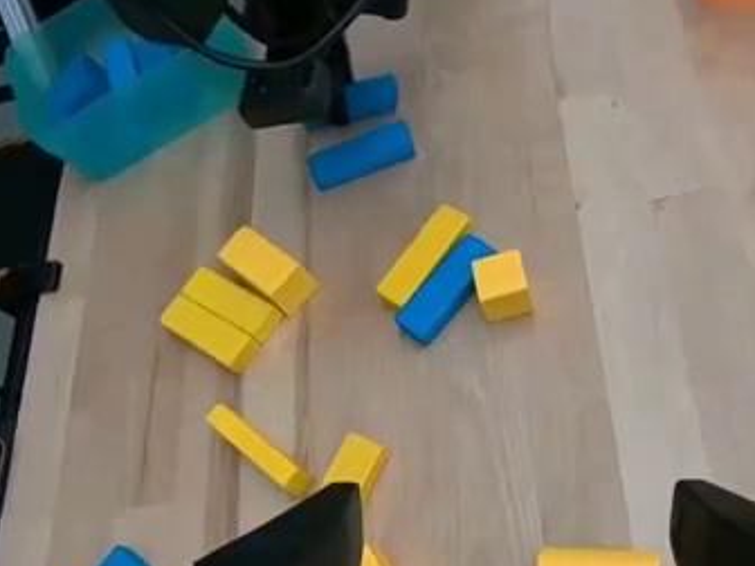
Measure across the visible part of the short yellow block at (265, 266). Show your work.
Physical size: about 6.6 cm
Endpoints: (232, 238), (304, 299)
Size in pixels = sqrt((304 - 232)^2 + (299 - 238)^2) = 94 px
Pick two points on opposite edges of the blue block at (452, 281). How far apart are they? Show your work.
Physical size: about 7.6 cm
Endpoints: (409, 333), (484, 244)
Size in pixels = sqrt((484 - 409)^2 + (333 - 244)^2) = 116 px
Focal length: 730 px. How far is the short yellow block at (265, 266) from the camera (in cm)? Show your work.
Distance from the camera = focal length * physical size / size in pixels = 730 * 6.6 / 94 = 51.3 cm
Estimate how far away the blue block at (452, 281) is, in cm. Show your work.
Distance from the camera = focal length * physical size / size in pixels = 730 * 7.6 / 116 = 47.8 cm
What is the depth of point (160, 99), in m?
0.567
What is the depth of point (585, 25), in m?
0.531
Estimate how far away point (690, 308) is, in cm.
42.8
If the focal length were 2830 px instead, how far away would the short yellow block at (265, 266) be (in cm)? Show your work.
Distance from the camera = focal length * physical size / size in pixels = 2830 * 6.6 / 94 = 198.7 cm
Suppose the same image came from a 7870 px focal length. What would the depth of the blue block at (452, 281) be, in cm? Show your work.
Distance from the camera = focal length * physical size / size in pixels = 7870 * 7.6 / 116 = 515.6 cm
